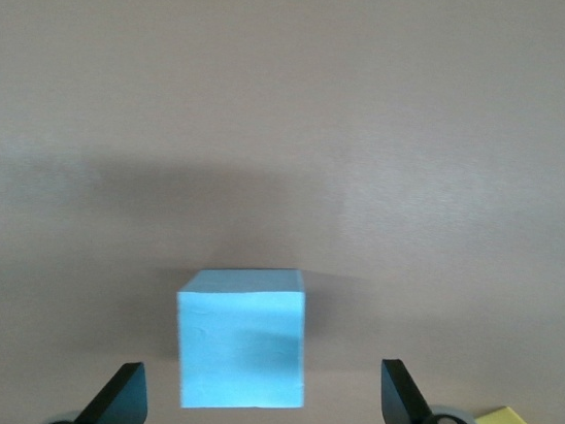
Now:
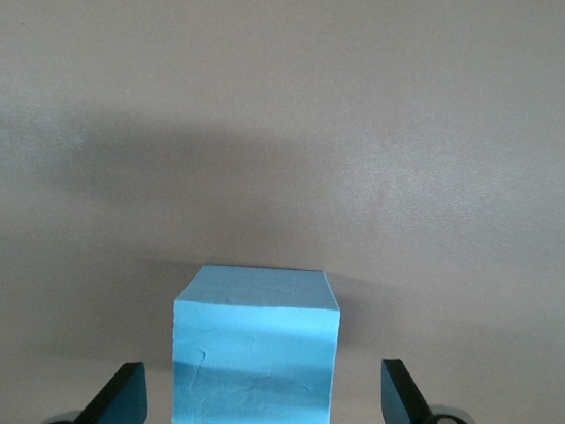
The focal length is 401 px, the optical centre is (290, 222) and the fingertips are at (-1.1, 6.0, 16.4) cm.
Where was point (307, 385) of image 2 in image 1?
[282, 350]
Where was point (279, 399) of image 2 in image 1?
[262, 363]
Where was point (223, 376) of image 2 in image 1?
[218, 348]
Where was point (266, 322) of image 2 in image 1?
[248, 304]
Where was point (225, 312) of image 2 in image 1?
[217, 298]
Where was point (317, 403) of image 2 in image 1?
[290, 365]
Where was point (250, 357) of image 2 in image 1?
[237, 332]
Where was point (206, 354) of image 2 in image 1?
[204, 332]
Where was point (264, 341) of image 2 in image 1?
[248, 319]
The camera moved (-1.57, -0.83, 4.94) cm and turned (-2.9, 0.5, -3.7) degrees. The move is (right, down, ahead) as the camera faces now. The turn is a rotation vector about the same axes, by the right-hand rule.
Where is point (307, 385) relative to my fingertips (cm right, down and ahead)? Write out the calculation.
Match in image 1: (282, 350)
Lens distortion: small
With the camera's turn undone = (282, 350) rotated by (2.9, -0.5, 3.7) degrees = (271, 327)
Parallax in y = 327 − 385 = -58 px
Pixels from centre = 327 − 222 = 105 px
Depth = (focal length × move down − pixels from centre × move ahead) ÷ parallax = (401 × (-0.83) − 105 × 4.94) ÷ (-58) = (-332.83 − 518.7) ÷ (-58) = -851.53 ÷ (-58) = 14.7 cm
Right of the camera = (x − centre x) × depth ÷ focal length = (307 − 290) × 14.7 ÷ 401 = 0.6 cm
Down from the camera = (y − centre y) × depth ÷ focal length = (385 − 222) × 14.7 ÷ 401 = 6.0 cm
From the fingertips = (right, down, depth) − fingertips = (0.6, 6.0, 14.7) − (-1.1, 6.0, 16.4) = (1.7, 0.0, -1.7) cm
Is that point where the fingertips would close? yes
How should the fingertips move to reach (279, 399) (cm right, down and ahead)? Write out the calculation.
Match in image 1: (262, 363)
Lens distortion: small
With the camera's turn undone = (262, 363) rotated by (2.9, -0.5, 3.7) degrees = (251, 339)
Parallax in y = 339 − 399 = -60 px
Pixels from centre = 339 − 222 = 117 px
Depth = (focal length × move down − pixels from centre × move ahead) ÷ parallax = (401 × (-0.83) − 117 × 4.94) ÷ (-60) = (-332.83 − 577.98) ÷ (-60) = -910.81 ÷ (-60) = 15.2 cm
Right of the camera = (x − centre x) × depth ÷ focal length = (279 − 290) × 15.2 ÷ 401 = -0.4 cm
Down from the camera = (y − centre y) × depth ÷ focal length = (399 − 222) × 15.2 ÷ 401 = 6.7 cm
From the fingertips = (right, down, depth) − fingertips = (-0.4, 6.7, 15.2) − (-1.1, 6.0, 16.4) = (0.7, 0.7, -1.2) cm
Is that point where the fingertips would close? yes
